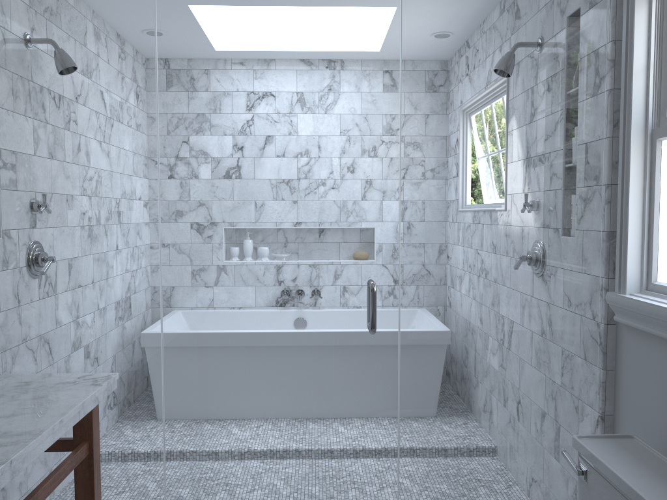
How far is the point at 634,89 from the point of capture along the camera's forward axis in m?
1.86

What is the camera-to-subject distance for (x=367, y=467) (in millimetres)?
4381

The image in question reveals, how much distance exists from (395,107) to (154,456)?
4569mm

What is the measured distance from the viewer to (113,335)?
5218mm

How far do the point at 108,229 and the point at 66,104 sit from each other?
1.28 m

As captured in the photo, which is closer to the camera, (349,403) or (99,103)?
(349,403)

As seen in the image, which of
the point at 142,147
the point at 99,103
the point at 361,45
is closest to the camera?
the point at 99,103

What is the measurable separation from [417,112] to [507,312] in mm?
2874

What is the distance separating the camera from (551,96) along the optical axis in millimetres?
5503

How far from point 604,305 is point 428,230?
439 centimetres

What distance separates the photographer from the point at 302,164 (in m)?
6.49

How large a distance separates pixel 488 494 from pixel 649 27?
11.8 feet

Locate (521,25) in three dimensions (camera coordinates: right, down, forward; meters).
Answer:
(1.96, -2.34, 6.01)

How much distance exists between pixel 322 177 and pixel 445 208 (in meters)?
1.43

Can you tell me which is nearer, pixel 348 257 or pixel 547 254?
pixel 547 254

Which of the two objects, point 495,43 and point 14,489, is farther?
point 495,43

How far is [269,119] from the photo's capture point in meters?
6.67

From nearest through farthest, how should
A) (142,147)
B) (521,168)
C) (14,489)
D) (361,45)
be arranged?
(14,489), (521,168), (142,147), (361,45)

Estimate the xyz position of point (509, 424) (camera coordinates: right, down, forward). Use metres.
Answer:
(1.44, 1.43, 4.74)

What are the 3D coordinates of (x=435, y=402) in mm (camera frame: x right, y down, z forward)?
(909, 1362, 5152)

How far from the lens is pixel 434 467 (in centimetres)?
451

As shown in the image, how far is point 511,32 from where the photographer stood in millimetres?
6098

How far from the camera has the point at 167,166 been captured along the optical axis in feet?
21.2
